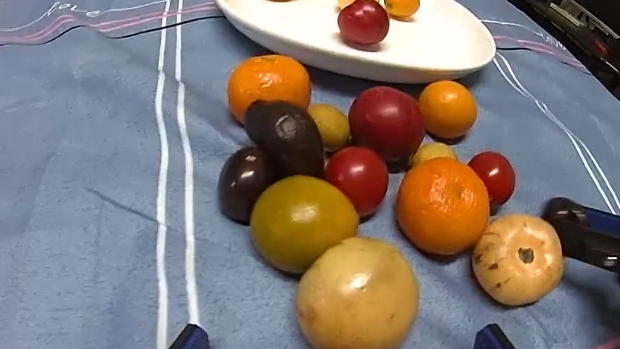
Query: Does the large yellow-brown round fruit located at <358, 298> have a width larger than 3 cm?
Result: Yes.
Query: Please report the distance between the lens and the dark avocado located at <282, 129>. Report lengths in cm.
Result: 14.9 cm.
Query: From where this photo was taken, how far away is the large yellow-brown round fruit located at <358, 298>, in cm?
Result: 11.4 cm.
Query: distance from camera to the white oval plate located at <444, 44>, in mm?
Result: 309 mm.
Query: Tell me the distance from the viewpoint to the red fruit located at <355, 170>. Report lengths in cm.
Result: 15.9 cm.
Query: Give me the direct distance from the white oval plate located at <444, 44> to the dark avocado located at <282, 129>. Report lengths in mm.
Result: 243 mm.
